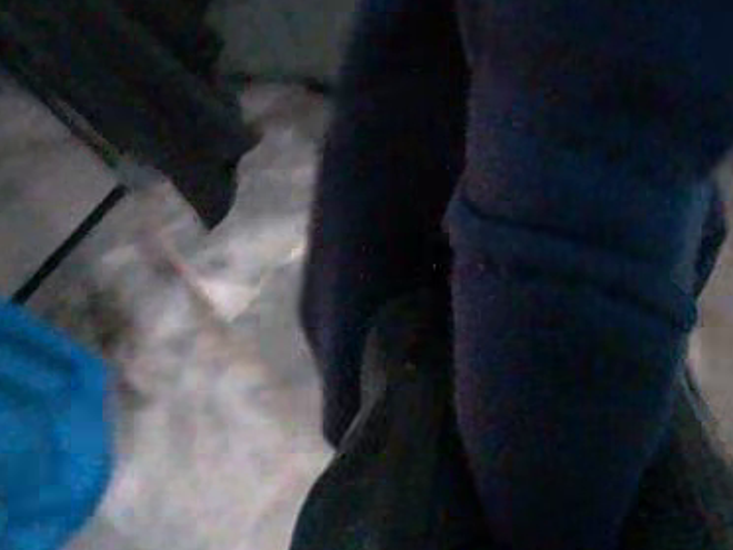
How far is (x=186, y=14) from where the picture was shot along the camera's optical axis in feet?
2.887

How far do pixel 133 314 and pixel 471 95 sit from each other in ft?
3.814

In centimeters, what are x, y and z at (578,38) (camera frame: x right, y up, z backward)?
(1.5, 1.7, -5.6)

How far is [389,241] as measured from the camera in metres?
0.100

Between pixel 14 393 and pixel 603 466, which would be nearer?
pixel 603 466

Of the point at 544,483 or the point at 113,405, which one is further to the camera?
the point at 113,405

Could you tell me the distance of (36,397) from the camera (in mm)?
836

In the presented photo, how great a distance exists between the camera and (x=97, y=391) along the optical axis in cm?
88.8

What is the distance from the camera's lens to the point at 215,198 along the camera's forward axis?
31.37 inches

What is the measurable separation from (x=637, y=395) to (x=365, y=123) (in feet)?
0.168

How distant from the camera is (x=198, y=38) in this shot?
88.4 centimetres

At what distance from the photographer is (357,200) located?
10.0 centimetres

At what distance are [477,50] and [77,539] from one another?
101.4 cm

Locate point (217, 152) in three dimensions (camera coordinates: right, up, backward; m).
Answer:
(-0.144, 0.119, -0.800)

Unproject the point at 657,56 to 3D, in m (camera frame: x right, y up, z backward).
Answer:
(0.020, 0.015, -0.055)

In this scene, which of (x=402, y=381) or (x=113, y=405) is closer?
(x=402, y=381)

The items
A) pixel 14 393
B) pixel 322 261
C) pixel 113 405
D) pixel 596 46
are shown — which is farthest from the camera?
pixel 113 405

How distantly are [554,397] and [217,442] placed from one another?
0.957 m

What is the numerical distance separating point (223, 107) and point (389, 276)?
74.1cm

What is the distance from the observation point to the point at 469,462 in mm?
61

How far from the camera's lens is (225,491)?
3.039 ft

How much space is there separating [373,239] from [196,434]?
937mm

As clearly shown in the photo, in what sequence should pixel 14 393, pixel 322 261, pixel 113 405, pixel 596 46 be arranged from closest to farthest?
pixel 596 46
pixel 322 261
pixel 14 393
pixel 113 405
